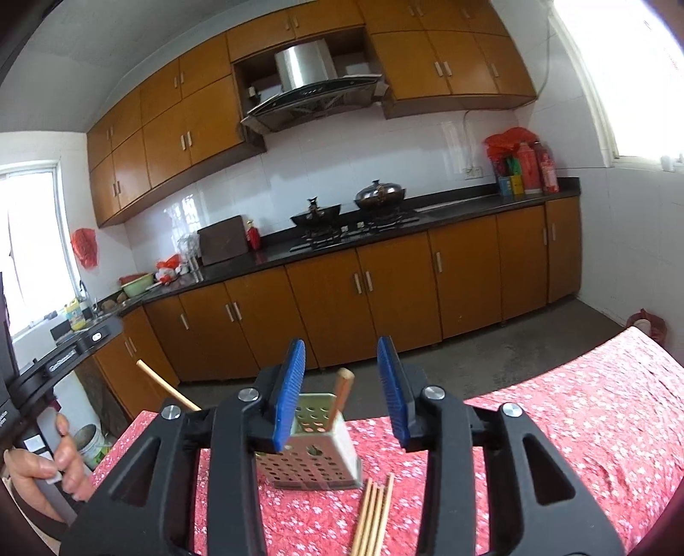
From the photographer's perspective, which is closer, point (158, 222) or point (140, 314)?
point (140, 314)

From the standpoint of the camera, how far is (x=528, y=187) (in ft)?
4.530

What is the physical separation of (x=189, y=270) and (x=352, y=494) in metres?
2.110

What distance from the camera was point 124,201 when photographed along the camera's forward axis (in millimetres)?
1488

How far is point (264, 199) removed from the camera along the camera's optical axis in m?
1.833

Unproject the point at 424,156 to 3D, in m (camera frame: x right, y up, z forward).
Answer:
(0.598, 0.874, 1.697)

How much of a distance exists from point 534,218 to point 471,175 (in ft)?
2.165

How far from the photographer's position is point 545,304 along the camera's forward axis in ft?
4.567

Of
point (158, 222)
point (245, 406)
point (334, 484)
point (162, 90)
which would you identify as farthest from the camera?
point (158, 222)

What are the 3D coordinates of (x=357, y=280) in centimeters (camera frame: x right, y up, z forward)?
(8.3, -1.4, 138.0)

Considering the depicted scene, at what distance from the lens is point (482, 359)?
127.8 cm

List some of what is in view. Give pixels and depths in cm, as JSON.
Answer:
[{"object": "holder", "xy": [313, 453], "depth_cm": 24.6}]

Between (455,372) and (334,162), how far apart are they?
1555mm

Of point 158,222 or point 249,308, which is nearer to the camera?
point 249,308

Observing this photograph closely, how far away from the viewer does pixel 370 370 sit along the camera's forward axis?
4.920 ft

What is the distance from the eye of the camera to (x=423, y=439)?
0.210ft

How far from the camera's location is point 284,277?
138.7cm

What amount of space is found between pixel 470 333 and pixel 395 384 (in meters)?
1.688
